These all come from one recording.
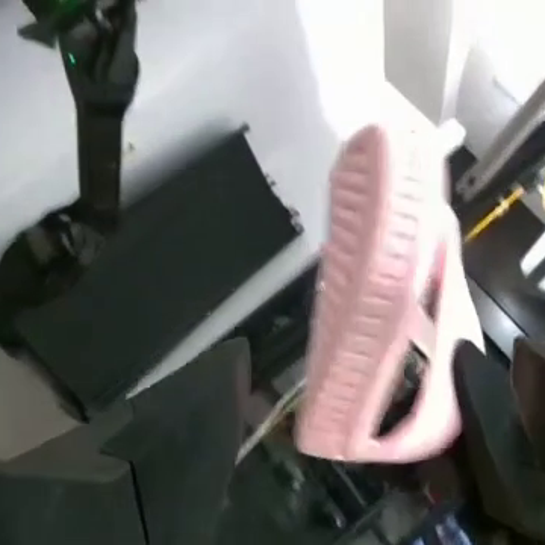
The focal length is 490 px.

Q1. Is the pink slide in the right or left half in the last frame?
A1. right

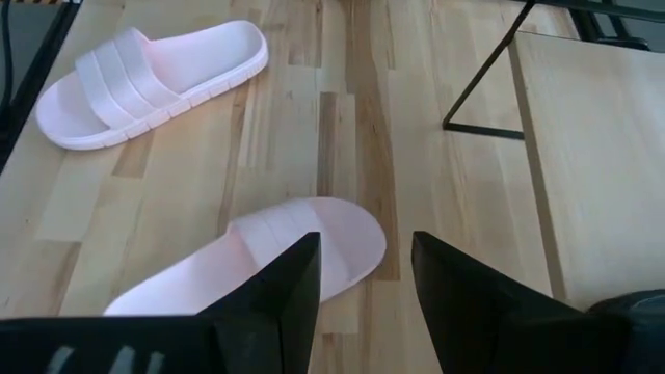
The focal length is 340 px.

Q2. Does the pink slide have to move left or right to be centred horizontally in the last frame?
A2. right

